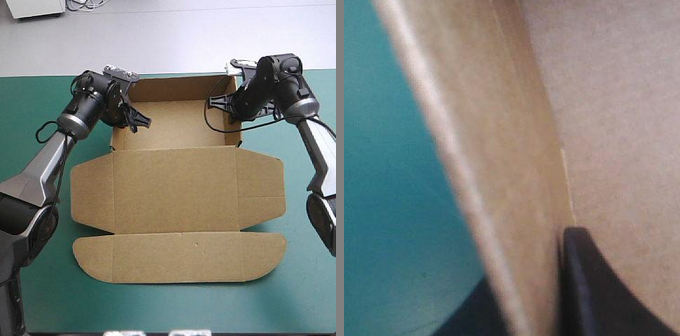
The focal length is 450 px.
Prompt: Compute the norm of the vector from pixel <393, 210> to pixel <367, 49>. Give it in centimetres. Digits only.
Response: 8.6

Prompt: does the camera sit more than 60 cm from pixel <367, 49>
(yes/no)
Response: No

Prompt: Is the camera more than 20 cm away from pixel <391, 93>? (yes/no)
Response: Yes

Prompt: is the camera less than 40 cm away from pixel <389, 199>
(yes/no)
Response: Yes

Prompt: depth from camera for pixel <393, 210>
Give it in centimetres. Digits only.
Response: 24.0

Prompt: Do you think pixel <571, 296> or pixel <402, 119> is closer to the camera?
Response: pixel <571, 296>

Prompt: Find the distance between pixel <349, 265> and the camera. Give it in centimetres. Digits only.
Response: 24.5

